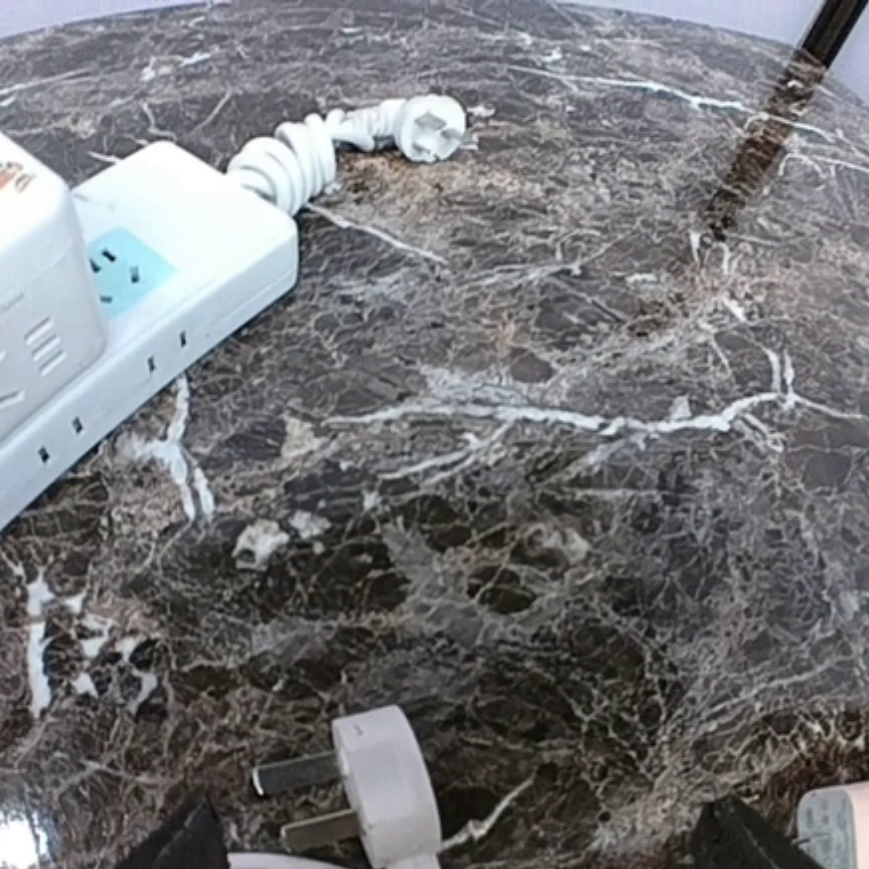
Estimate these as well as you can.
[request] Someone who gets it right says the power strip at pixel [188, 254] is on which side of the gripper in the camera view, left or right?
[A] right
[B] left
[reply] [B]
[request] If the image were mirrored left to right before planning, on which side, right or left, would the power strip at pixel [188, 254] appear?
[A] right
[B] left
[reply] [A]
